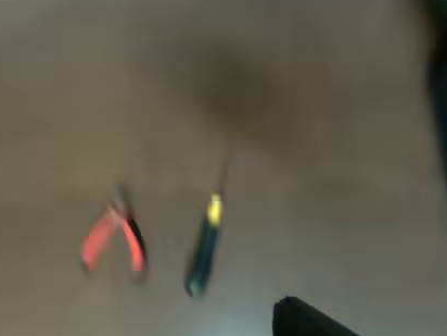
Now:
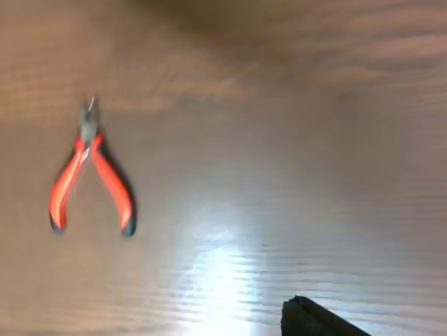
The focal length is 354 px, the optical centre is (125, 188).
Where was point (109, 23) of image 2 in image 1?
[144, 136]
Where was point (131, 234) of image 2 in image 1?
[141, 282]
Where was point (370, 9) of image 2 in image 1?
[309, 143]
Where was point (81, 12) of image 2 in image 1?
[128, 127]
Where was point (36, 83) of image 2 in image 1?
[90, 168]
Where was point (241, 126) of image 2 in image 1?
[226, 210]
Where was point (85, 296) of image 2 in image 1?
[98, 332]
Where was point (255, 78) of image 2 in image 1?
[236, 179]
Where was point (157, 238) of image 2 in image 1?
[160, 288]
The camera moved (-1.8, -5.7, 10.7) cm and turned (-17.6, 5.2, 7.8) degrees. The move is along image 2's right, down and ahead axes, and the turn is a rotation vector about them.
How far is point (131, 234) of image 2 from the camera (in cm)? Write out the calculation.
Match in image 1: (141, 282)
Lens distortion: small
Without the rotation = (141, 282) rotated by (17.6, -5.2, -7.8) degrees = (114, 171)
Shift in y = 171 - 234 = -63 px
Pixels from centre = 171 - 188 = -17 px
Depth = (focal length * move down - pixels from centre * move ahead) / shift = (354 * (-5.7) - (-17) * 10.7) / (-63) = (-2017.8 - (-181.9)) / (-63) = -1835.9 / (-63) = 29.1 cm
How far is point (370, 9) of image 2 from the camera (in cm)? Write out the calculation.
Match in image 1: (309, 143)
Lens distortion: small
Without the rotation = (309, 143) rotated by (17.6, -5.2, -7.8) degrees = (270, 4)
Shift in x = 270 - 370 = -100 px
Pixels from centre = 270 - 125 = 145 px
Depth = (focal length * move right - pixels from centre * move ahead) / shift = (354 * (-1.8) - 145 * 10.7) / (-100) = (-637.2 - 1551.5) / (-100) = -2188.7 / (-100) = 21.9 cm
